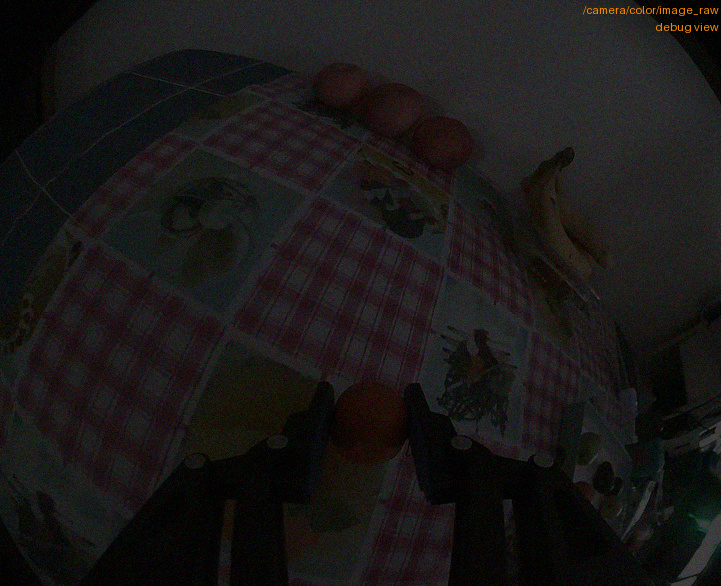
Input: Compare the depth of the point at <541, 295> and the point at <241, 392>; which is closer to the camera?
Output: I'd say the point at <241, 392>.
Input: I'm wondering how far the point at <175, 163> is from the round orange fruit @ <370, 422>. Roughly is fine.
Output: That's roughly 24 centimetres.
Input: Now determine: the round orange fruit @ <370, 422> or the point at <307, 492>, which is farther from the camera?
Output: Looks like the round orange fruit @ <370, 422>.
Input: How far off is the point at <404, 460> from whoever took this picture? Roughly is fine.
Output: 16 centimetres.
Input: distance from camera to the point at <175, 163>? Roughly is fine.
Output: About 16 centimetres from the camera.
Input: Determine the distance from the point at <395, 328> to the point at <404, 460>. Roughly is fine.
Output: About 9 centimetres.
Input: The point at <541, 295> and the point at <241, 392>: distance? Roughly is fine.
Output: 34 centimetres or so.
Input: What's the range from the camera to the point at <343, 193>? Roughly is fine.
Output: The camera is 22 centimetres from the point at <343, 193>.
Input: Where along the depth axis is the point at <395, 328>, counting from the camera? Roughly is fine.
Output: Estimated at 19 centimetres.
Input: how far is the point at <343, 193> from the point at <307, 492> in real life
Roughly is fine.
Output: Somewhere around 22 centimetres.
